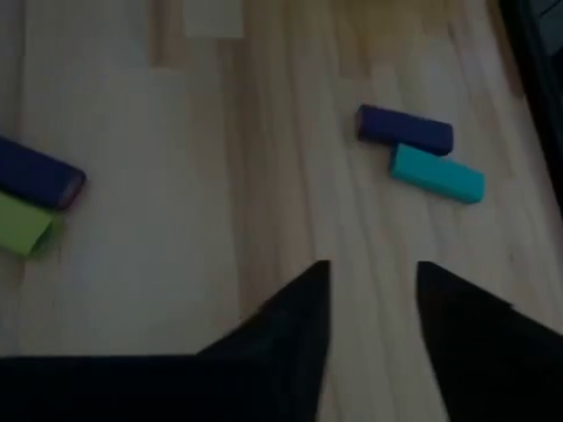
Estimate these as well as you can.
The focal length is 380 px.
Question: Moving the teal oblong plastic block at (438, 175) and the yellow-green block at (0, 218) only sideways so that one eclipses the other as seen from the camera, which does the eclipsing, the yellow-green block at (0, 218) or the teal oblong plastic block at (438, 175)?
Answer: the yellow-green block

Question: Which side of the teal oblong plastic block at (438, 175) is the inner side, facing the yellow-green block at (0, 218), in the image, left or right?
Answer: left

Question: Which would a lidar pulse from the camera bounce back from sooner: the yellow-green block at (0, 218) or the teal oblong plastic block at (438, 175)?
Answer: the yellow-green block

Question: If someone said the teal oblong plastic block at (438, 175) is to the right of the yellow-green block at (0, 218) in this photo, would they be right?
Answer: yes

